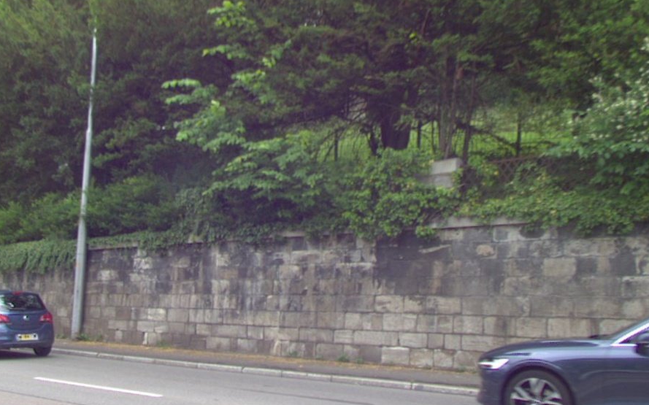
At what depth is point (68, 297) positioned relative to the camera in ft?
60.8

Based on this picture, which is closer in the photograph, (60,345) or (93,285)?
(60,345)

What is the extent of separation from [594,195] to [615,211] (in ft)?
1.30

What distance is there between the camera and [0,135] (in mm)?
23240

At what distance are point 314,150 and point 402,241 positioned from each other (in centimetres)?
308

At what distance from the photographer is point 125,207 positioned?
63.5 feet

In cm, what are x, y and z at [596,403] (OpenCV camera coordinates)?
(258, 188, 722)

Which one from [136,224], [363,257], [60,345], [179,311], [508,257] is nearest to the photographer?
[508,257]

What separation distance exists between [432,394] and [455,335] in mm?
2099

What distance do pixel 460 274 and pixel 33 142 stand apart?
12.7m

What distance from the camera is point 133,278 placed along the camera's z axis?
17.1m

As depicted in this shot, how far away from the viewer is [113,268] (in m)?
17.6

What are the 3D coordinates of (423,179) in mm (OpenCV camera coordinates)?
(1656, -358, 12802)

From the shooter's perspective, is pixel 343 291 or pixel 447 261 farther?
pixel 343 291

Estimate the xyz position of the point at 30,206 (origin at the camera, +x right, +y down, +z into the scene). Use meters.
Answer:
(-8.06, 0.09, 19.19)

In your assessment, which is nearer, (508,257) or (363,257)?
(508,257)

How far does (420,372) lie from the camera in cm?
1194

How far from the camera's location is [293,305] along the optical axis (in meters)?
14.1

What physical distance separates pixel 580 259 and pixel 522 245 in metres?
0.87

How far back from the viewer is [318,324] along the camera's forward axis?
13714 mm

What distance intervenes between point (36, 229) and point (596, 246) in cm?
1510

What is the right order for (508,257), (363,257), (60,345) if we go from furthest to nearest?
1. (60,345)
2. (363,257)
3. (508,257)

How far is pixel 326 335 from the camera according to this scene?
13.6 meters
